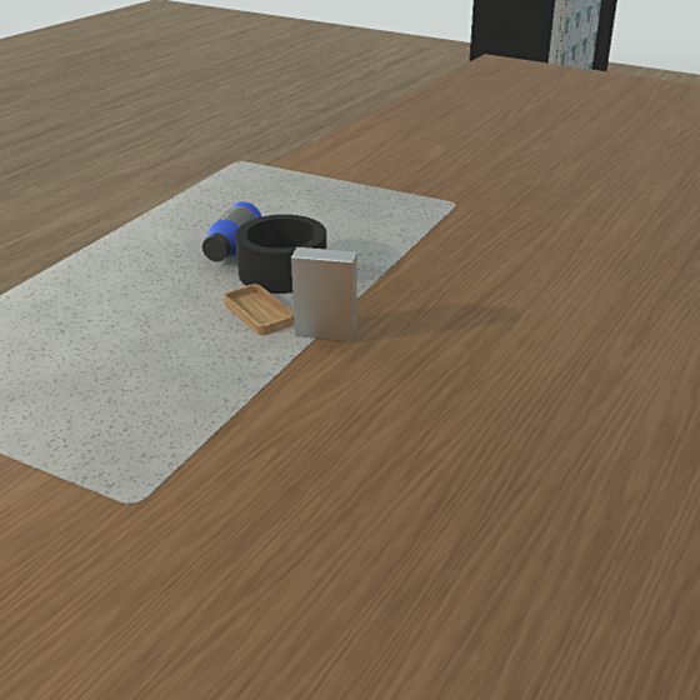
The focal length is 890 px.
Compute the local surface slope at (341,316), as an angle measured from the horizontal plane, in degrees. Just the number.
90
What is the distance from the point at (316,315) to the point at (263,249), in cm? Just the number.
11.9
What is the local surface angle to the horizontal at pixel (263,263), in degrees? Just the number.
90
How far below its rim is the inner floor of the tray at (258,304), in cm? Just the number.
0.8
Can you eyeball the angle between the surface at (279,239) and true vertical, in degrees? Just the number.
0
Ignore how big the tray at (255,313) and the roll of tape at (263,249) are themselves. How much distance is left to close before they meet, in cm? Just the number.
0.5
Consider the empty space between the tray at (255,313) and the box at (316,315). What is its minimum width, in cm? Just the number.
0.7
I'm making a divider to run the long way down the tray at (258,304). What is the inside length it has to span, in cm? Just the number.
7.7
